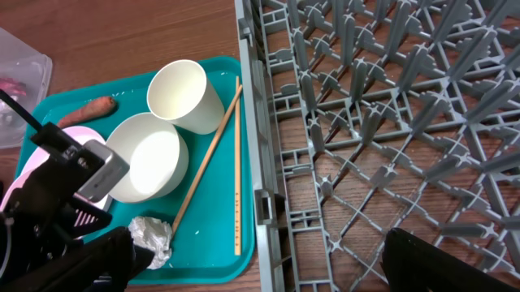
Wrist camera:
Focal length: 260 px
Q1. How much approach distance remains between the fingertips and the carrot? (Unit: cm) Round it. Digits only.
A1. 33

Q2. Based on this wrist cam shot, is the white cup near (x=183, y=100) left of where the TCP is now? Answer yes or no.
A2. yes

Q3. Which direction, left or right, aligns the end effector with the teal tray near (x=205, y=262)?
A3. left

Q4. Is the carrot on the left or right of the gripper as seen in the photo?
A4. left

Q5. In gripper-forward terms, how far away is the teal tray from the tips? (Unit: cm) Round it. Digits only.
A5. 16

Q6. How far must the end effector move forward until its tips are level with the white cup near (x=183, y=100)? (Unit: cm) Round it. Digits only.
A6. 26

